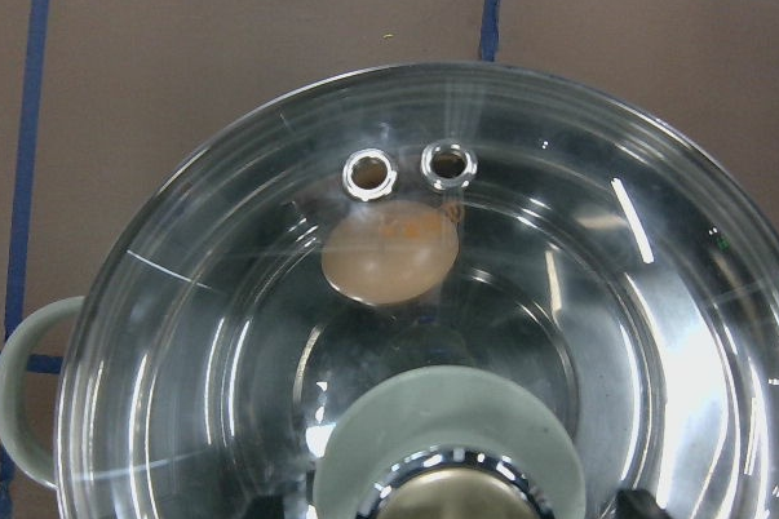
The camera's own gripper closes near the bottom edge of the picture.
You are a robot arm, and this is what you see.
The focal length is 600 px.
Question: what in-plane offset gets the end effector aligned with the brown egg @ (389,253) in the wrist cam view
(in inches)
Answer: Just 0.7 in to the left and 2.6 in up.

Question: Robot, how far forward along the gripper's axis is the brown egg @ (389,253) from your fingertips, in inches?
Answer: 3.6 in more.

